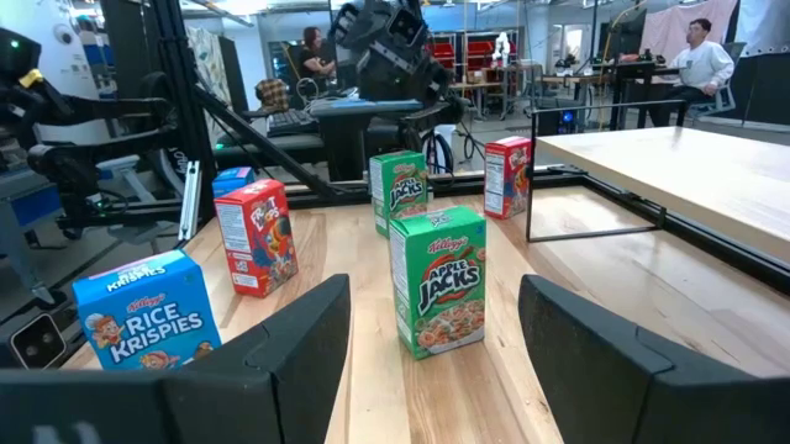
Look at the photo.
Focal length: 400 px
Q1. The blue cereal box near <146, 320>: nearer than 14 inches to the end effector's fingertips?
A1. Yes.

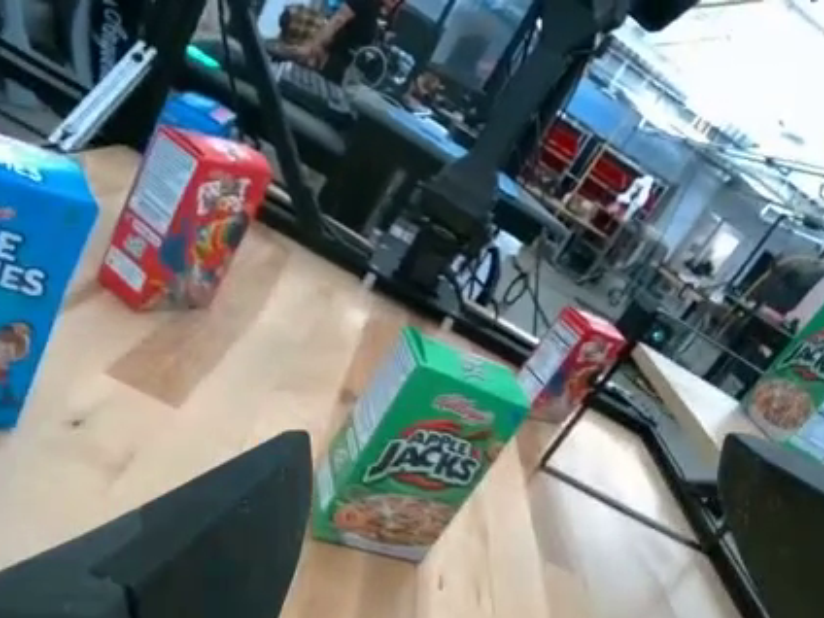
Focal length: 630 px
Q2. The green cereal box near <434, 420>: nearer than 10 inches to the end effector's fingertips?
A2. Yes.

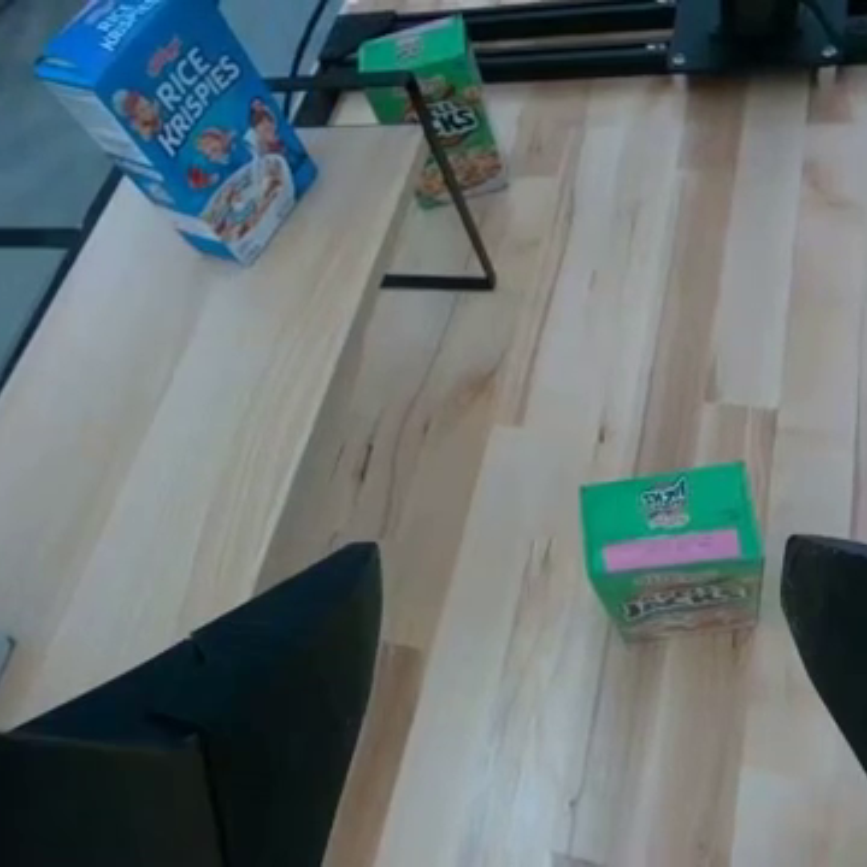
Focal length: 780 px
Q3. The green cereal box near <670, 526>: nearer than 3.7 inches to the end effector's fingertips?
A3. No.

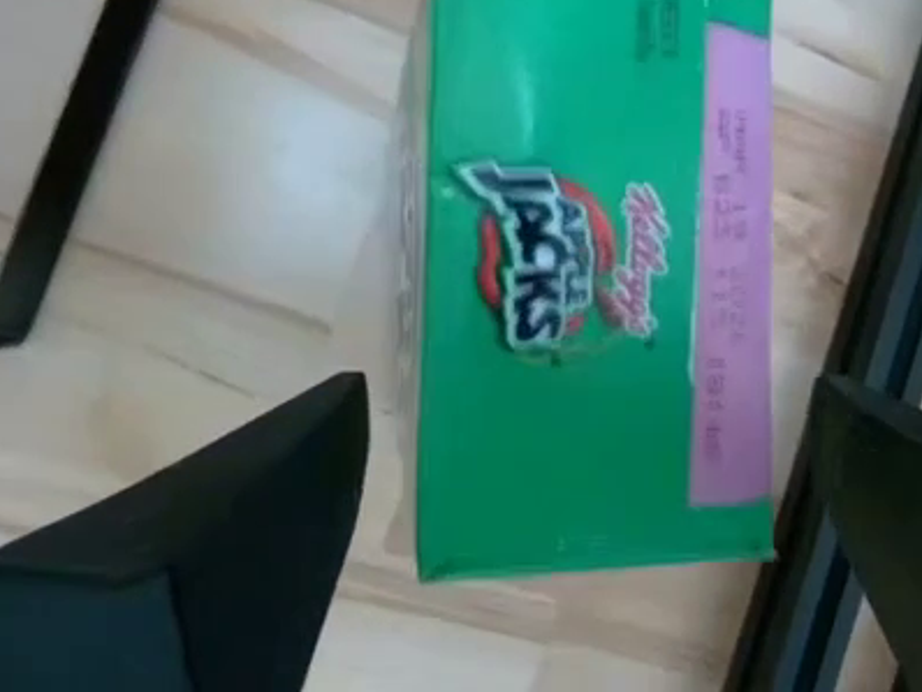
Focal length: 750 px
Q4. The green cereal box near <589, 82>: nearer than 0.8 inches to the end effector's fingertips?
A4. No.

